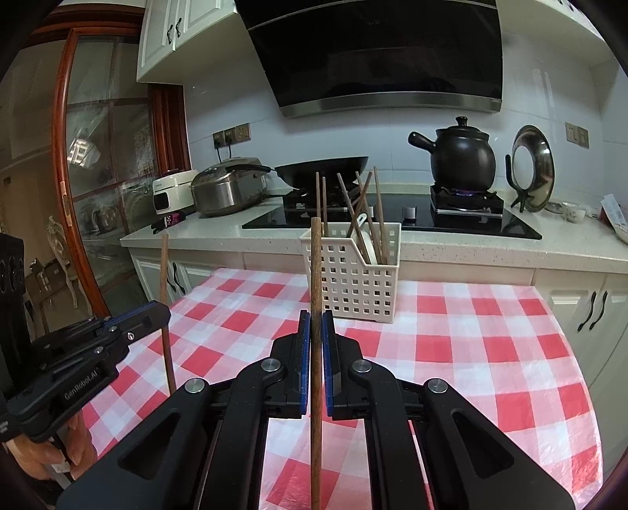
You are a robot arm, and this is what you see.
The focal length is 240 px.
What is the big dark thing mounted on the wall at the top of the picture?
It is a black range hood.
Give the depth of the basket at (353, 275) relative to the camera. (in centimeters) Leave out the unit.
36.0
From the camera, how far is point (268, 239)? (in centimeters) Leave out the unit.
55.6
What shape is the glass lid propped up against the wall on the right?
The lid is round.
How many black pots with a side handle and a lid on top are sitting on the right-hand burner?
There is one.
